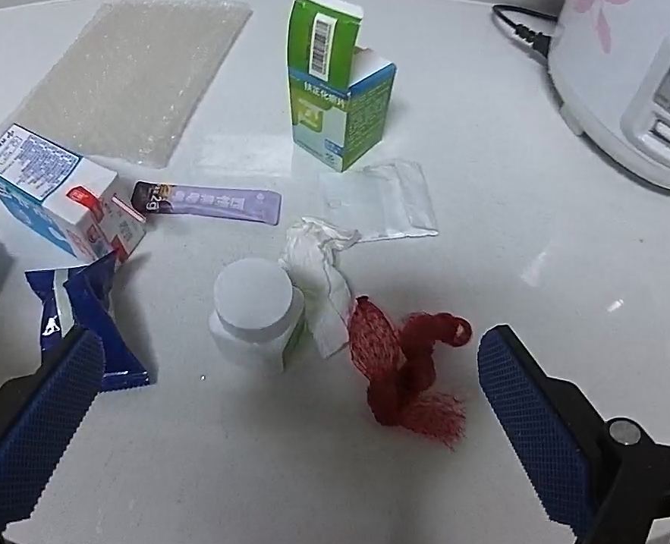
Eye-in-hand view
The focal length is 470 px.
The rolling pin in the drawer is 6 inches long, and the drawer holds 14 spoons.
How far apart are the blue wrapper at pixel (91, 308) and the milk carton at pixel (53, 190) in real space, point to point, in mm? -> About 73 mm.
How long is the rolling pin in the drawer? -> The rolling pin is 6 inches long.
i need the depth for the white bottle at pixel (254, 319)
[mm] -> Close to 205 mm.
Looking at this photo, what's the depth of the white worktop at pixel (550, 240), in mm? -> Approximately 315 mm.
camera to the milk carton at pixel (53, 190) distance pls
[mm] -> Looks like 231 mm.
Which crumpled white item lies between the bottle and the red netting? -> A crumpled white tissue or cloth lies between the bottle and the red netting.
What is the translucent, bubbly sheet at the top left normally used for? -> It is normally used to cushion and protect fragile items during packing or shipping.
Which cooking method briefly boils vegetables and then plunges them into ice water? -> Blanching
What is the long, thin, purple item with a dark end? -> A stick-shaped sachet
